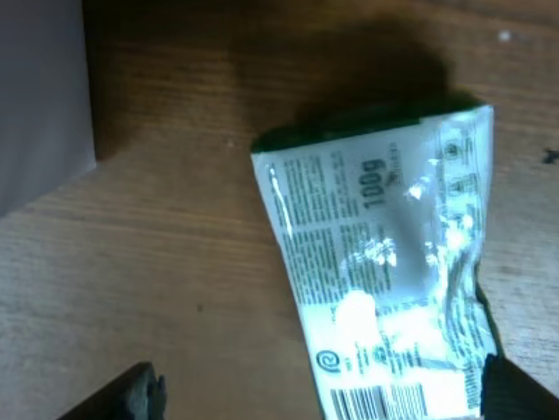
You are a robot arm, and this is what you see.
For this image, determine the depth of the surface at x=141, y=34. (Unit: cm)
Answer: 13 cm
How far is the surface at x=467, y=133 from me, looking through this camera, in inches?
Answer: 4 in
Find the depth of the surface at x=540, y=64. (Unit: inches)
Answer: 5 in
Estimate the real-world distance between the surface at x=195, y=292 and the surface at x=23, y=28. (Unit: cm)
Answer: 9 cm
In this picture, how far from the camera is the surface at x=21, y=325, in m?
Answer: 0.17 m
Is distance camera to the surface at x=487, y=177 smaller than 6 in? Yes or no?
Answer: yes
